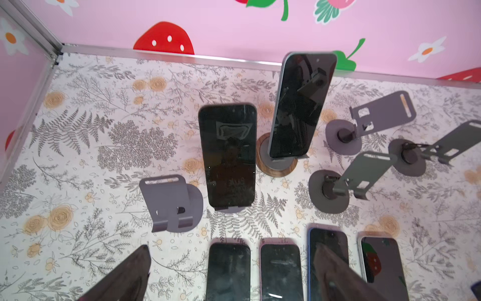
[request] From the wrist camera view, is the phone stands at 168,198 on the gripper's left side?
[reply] Yes
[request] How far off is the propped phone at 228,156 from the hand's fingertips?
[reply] 0.141m
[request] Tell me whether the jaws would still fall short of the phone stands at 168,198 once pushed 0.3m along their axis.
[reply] No
